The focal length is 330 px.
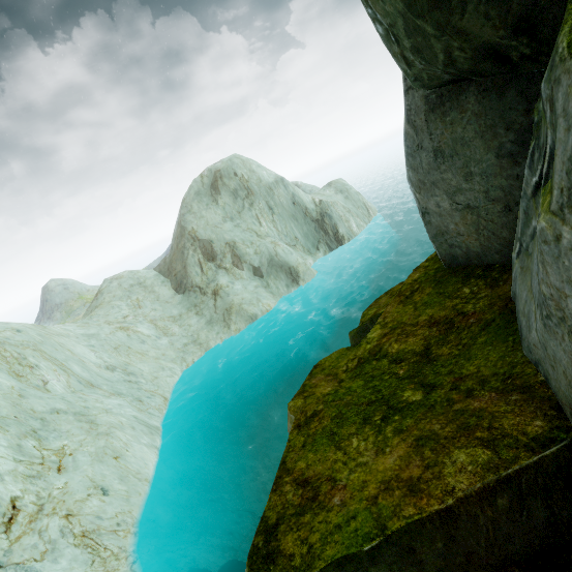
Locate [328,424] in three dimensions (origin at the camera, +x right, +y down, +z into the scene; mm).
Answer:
(552, 1831, 4315)

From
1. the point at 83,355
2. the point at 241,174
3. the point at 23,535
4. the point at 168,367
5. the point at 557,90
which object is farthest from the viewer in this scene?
the point at 241,174

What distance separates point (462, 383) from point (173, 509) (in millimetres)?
14875

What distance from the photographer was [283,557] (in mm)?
2805

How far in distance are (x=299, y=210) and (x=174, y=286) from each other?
15.7 m

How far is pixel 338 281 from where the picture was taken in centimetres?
3326

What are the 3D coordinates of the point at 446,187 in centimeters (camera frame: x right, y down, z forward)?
(236, -145, 499)

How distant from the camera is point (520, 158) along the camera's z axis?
12.6ft

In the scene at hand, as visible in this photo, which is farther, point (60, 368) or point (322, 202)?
point (322, 202)

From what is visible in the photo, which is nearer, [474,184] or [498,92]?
[498,92]

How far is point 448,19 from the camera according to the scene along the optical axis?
8.61ft

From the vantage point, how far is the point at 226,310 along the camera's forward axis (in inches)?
1072

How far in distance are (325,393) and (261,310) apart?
890 inches

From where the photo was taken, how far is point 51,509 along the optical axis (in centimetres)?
1144

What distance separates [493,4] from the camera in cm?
237

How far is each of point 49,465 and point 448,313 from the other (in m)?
15.5

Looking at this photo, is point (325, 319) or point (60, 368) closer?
point (60, 368)

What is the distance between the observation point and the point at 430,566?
2.48 m

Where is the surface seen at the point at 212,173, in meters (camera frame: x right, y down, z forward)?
(-7.78, -11.81, 35.09)

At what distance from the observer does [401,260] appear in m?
40.3

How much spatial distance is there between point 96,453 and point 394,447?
1491cm

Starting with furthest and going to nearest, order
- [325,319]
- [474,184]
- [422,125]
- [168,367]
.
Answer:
1. [325,319]
2. [168,367]
3. [422,125]
4. [474,184]

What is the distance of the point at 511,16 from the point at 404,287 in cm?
446
